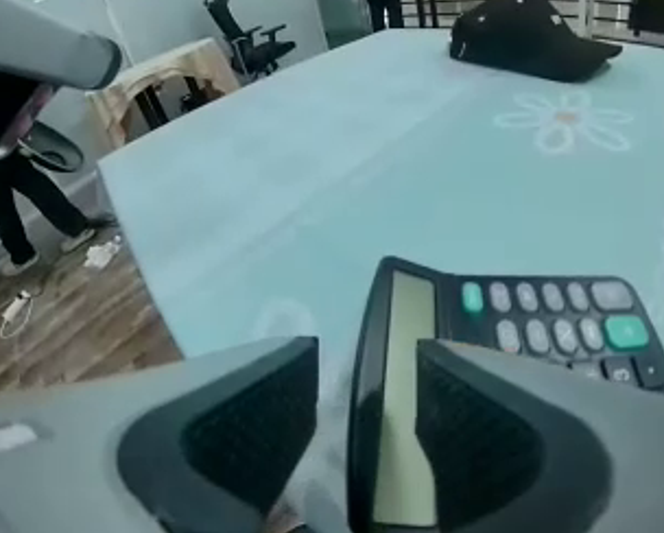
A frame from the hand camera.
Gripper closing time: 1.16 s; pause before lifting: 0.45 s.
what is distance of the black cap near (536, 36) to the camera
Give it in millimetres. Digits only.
317

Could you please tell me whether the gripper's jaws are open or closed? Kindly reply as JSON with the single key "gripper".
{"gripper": "open"}

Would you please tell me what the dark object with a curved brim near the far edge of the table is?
It is a black cap.

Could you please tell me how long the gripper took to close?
1.16 s

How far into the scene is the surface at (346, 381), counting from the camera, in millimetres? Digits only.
168

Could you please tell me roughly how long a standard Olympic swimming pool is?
A standard Olympic swimming pool is 50 metres long.

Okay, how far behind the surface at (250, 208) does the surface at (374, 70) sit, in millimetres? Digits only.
200

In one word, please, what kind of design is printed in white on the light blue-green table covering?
Floral

